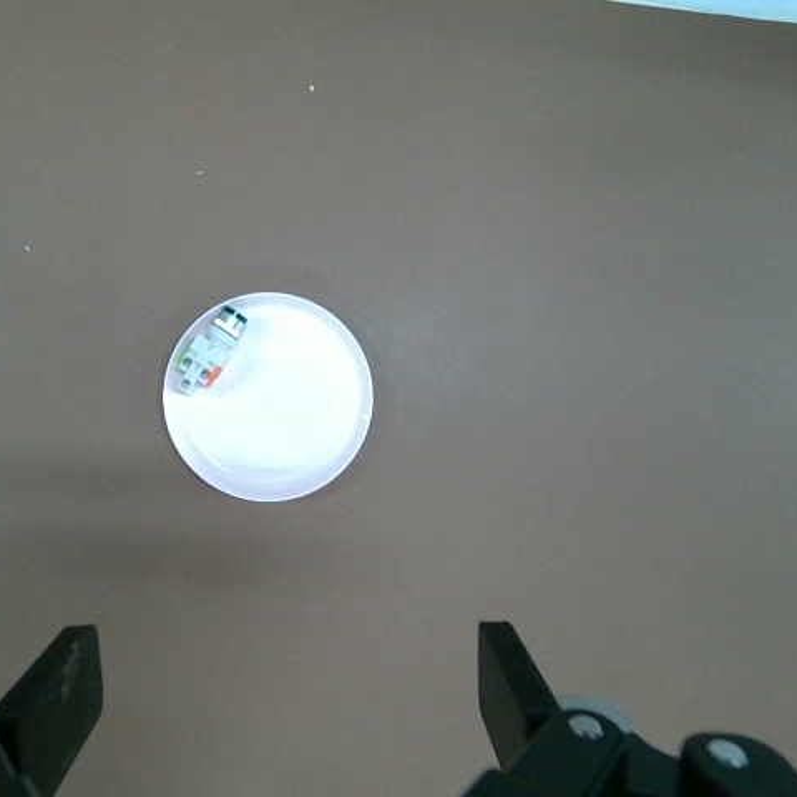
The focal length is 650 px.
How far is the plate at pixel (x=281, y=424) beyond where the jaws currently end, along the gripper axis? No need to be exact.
0.42 m

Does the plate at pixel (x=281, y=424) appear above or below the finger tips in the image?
above

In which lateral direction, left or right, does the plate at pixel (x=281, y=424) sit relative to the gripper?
left

